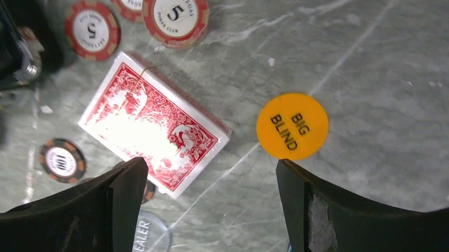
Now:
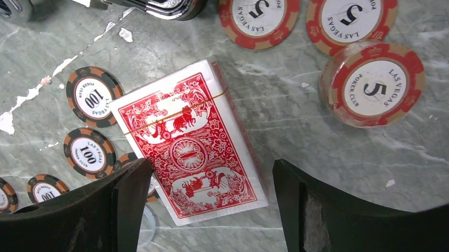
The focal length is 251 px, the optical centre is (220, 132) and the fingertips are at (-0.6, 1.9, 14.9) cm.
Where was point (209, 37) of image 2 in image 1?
[85, 70]
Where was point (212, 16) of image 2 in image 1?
[76, 58]
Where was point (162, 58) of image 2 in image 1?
[73, 106]
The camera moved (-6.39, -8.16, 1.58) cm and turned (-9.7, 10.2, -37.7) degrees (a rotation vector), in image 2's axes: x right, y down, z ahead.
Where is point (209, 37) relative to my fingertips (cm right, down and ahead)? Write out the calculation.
Match in image 1: (85, 70)
Lens distortion: small
Corrected for the turn = (85, 70) rotated by (9.7, -10.2, 37.7) degrees = (106, -86)
Disparity in y = -86 - 37 = -123 px
Pixels from centre = -86 - 132 = -218 px
Depth = (focal length * move down - pixels from centre * move ahead) / disparity = (251 * (-8.16) - (-218) * 1.58) / (-123) = (-2048.16 - (-344.44)) / (-123) = -1703.72 / (-123) = 13.9 cm
Right of the camera = (x - centre x) * depth / focal length = (209 - 220) * 13.9 / 251 = -0.6 cm
Down from the camera = (y - centre y) * depth / focal length = (37 - 132) * 13.9 / 251 = -5.3 cm
From the fingertips = (right, down, depth) - fingertips = (-0.6, -5.3, 13.9) - (-0.6, 1.9, 14.9) = (0.0, -7.2, -1.0) cm
Would the fingertips close on that exact spot? no
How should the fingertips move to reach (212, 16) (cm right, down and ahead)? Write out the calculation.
Match in image 1: (76, 58)
Lens distortion: small
Corrected for the turn = (76, 58) rotated by (9.7, -10.2, 37.7) degrees = (105, -108)
Disparity in y = -108 - 16 = -124 px
Pixels from centre = -108 - 132 = -240 px
Depth = (focal length * move down - pixels from centre * move ahead) / disparity = (251 * (-8.16) - (-240) * 1.58) / (-124) = (-2048.16 - (-379.2)) / (-124) = -1668.96 / (-124) = 13.5 cm
Right of the camera = (x - centre x) * depth / focal length = (212 - 220) * 13.5 / 251 = -0.4 cm
Down from the camera = (y - centre y) * depth / focal length = (16 - 132) * 13.5 / 251 = -6.2 cm
From the fingertips = (right, down, depth) - fingertips = (-0.4, -6.2, 13.5) - (-0.6, 1.9, 14.9) = (0.2, -8.1, -1.4) cm
Would the fingertips close on that exact spot? no
